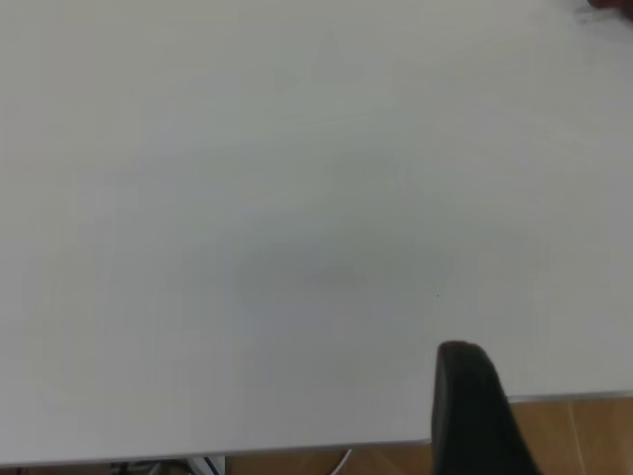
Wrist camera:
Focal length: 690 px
Give the depth of the spot at (296, 377) relative to the camera. Measure in inches. 18.3 inches.
Camera-to-spot at (389, 5) range (inches)? 24.0 inches.
the depth at the spot at (334, 189) (inches)? 20.8 inches.
What's the camera depth reading for the spot at (473, 193) (inches)? 20.6 inches.
Length of the straight line joining the spot at (188, 208) and the spot at (519, 238) (inches)? 9.7 inches.
